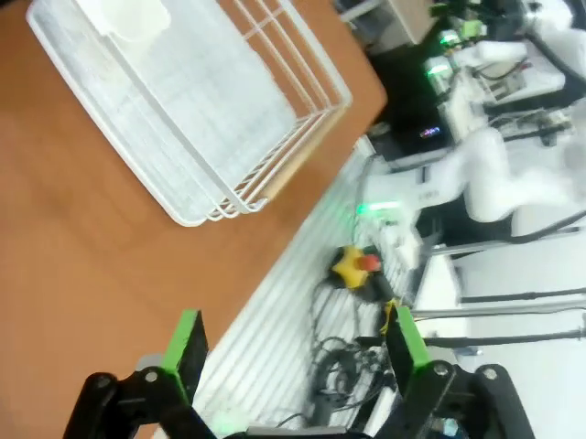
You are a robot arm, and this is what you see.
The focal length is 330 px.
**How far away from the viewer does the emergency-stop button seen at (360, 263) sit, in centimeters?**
74.5

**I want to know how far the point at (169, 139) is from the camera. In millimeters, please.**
433

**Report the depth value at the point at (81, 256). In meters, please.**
0.335

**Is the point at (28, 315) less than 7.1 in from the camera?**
nope

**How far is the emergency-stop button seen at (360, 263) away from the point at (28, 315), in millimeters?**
648

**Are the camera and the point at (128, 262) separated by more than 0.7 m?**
nope

